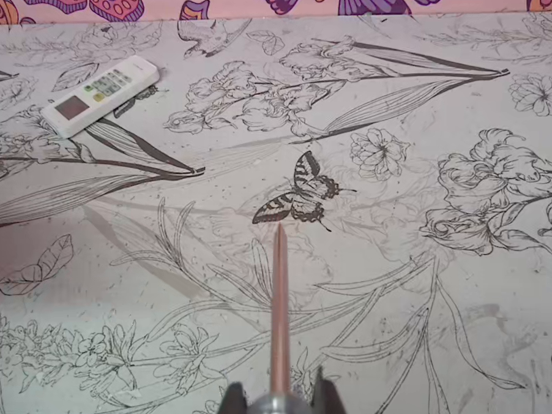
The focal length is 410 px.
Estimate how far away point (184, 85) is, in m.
0.497
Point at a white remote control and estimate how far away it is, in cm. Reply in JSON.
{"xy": [130, 76], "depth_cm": 48.9}
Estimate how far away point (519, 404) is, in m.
0.244
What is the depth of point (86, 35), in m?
0.609
